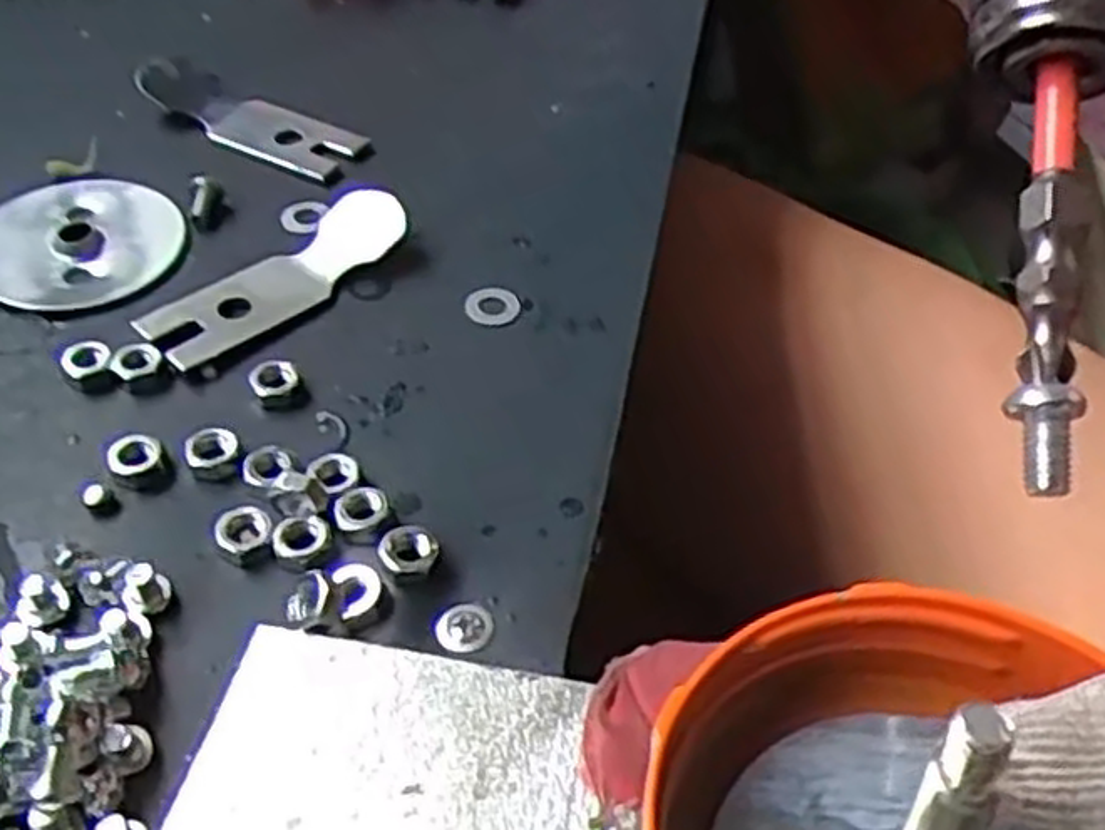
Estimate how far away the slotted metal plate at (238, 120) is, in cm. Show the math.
Opposite edges: (137, 66), (359, 159)
Real size ≈ 6.2 cm
Size in pixels = sqrt((359 - 137)^2 + (159 - 66)^2) = 241 px
Focal length ≈ 1130 px
Distance from the camera = focal length * real size / size in pixels = 1130 * 6.2 / 241 = 29.1 cm
